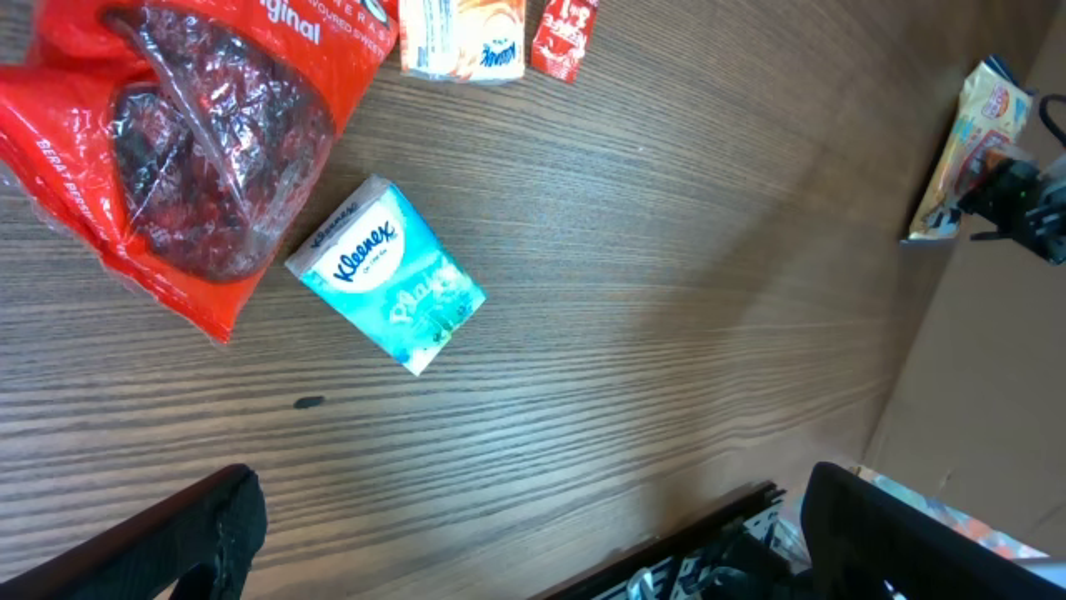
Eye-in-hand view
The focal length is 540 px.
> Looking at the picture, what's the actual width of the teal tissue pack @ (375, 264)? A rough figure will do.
5 cm
